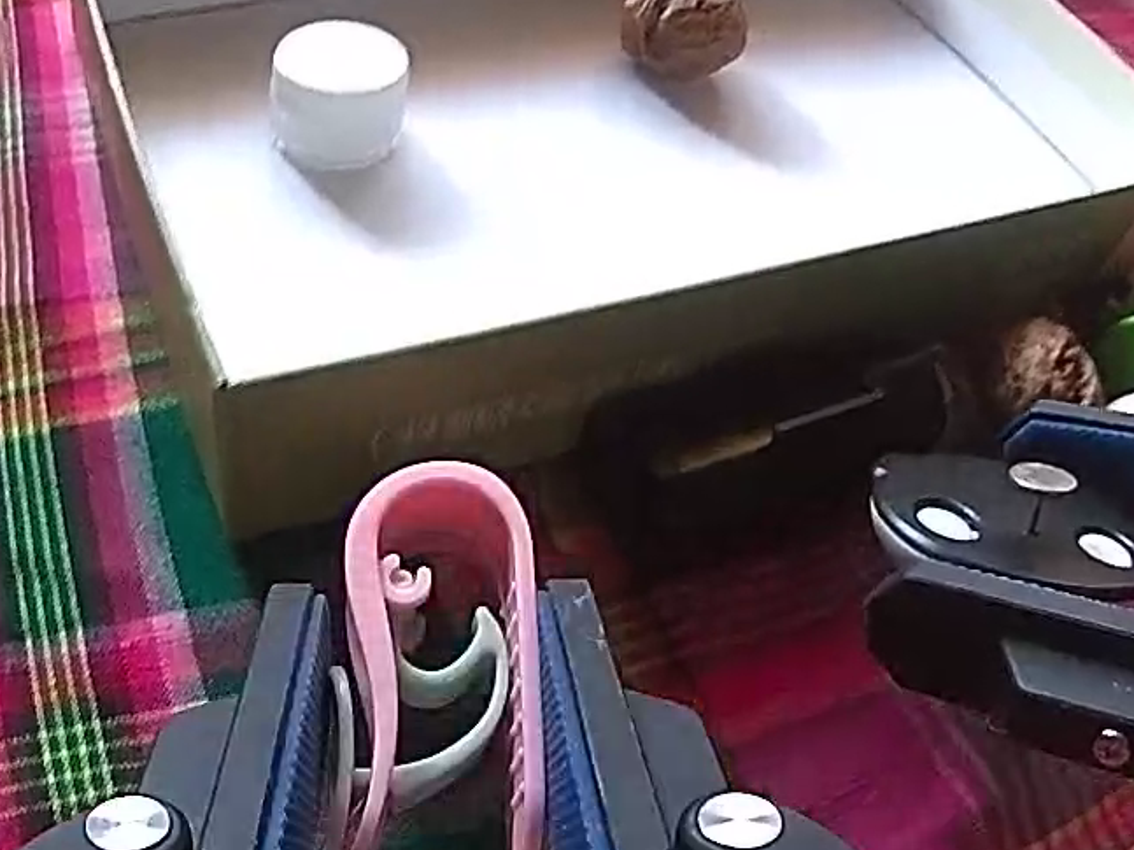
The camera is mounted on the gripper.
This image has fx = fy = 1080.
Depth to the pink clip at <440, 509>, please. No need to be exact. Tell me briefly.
In this image, the depth of the pink clip at <440, 509> is roughly 125 millimetres.

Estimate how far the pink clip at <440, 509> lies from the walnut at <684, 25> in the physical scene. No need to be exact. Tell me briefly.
The walnut at <684, 25> and the pink clip at <440, 509> sit about 153 millimetres from each other.

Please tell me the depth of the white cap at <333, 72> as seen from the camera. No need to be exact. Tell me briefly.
Measured from the camera, the white cap at <333, 72> is 205 millimetres away.

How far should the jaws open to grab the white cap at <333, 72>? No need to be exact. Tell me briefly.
Edge to edge, the white cap at <333, 72> spans 26 millimetres.

